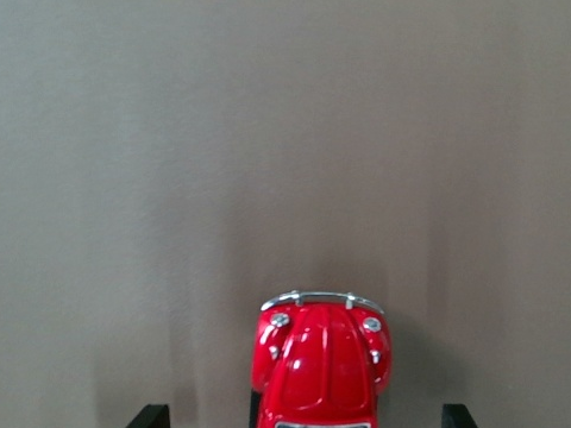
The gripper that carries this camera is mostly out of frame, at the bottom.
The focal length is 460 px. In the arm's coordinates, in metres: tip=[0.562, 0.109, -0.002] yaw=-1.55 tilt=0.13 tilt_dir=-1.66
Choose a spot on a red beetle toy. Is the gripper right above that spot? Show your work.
Red beetle toy: at (314, 420)
Going straight down, the gripper lands at: (306, 414)
Offset right in the image ≈ -0.001 m
Offset up in the image ≈ 0.016 m
Image right, in the arm's axes = (cos(yaw), sin(yaw)) = (cos(-1.55), sin(-1.55)) = (0.021, -1.000)
Image up, in the arm's axes = (-sin(yaw), cos(yaw)) = (1.000, 0.021)
Move = offset right * image right + offset up * image up = -0.001 * (0.021, -1.000) + 0.016 * (1.000, 0.021) = (0.016, 0.001) m
Goal = tip + move = (0.562, 0.109) + (0.016, 0.001) = (0.578, 0.110) m
Distance to move = sqrt(0.016^2 + 0.001^2) = 0.016 m
Lined up (within 0.02 m)? 0.016 < 0.02, so yes
